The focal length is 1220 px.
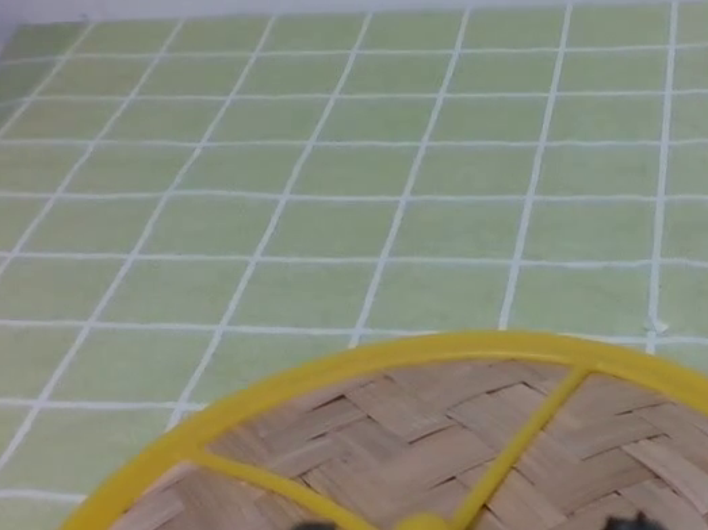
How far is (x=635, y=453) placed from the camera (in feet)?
1.012

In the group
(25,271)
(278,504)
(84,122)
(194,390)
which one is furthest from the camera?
(84,122)

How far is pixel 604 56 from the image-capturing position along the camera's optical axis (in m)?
0.498

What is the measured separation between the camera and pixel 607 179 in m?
0.426

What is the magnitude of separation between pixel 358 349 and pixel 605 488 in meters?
0.095

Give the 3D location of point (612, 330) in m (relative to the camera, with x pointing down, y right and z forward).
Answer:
(0.020, 0.077, 0.360)

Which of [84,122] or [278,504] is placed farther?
[84,122]

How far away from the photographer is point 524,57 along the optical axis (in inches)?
19.88

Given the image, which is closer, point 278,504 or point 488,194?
point 278,504

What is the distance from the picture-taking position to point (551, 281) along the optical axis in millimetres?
383

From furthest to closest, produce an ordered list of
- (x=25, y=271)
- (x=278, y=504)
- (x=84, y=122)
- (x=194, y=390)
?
1. (x=84, y=122)
2. (x=25, y=271)
3. (x=194, y=390)
4. (x=278, y=504)

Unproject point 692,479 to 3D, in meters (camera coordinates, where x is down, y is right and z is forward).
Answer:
(0.054, 0.085, 0.300)

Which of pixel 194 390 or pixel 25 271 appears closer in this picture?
pixel 194 390

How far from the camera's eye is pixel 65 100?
1.726 ft

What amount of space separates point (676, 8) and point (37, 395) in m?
0.315

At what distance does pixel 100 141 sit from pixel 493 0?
0.181 meters

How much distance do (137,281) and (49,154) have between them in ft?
0.337

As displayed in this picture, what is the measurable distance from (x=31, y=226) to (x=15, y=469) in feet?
0.417

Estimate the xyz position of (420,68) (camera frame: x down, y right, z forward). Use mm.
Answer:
(-82, 28, 510)

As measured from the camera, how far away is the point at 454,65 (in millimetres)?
508

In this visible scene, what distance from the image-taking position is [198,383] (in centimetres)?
36.7

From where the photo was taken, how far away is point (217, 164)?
46.9cm

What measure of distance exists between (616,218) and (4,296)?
8.09 inches
